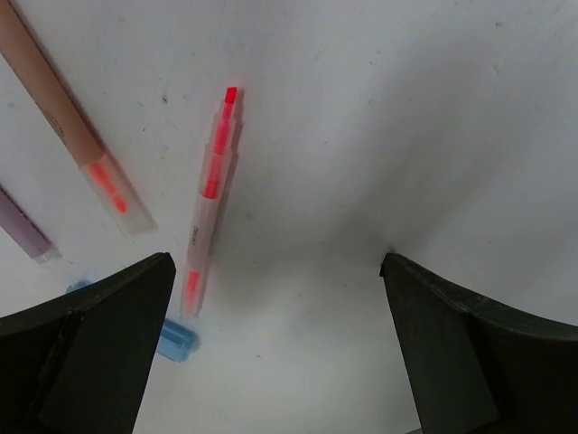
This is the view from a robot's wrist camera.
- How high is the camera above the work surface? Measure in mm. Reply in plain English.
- It's 113 mm up.
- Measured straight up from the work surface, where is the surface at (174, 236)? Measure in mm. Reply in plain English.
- It's 0 mm up.
